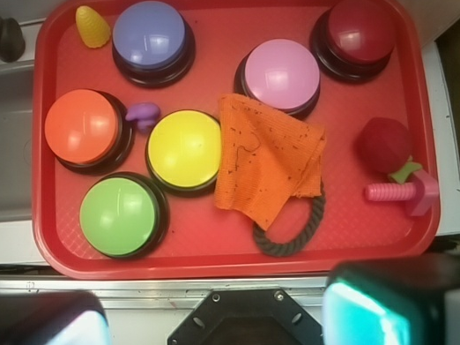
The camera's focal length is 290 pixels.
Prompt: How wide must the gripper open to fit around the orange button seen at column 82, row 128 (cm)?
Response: 7.0

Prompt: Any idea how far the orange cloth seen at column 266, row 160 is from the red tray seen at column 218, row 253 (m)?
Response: 0.102

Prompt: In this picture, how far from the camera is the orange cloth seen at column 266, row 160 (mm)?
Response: 268

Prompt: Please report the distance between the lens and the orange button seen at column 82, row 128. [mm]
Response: 264

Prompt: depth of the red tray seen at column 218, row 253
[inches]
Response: 11.4

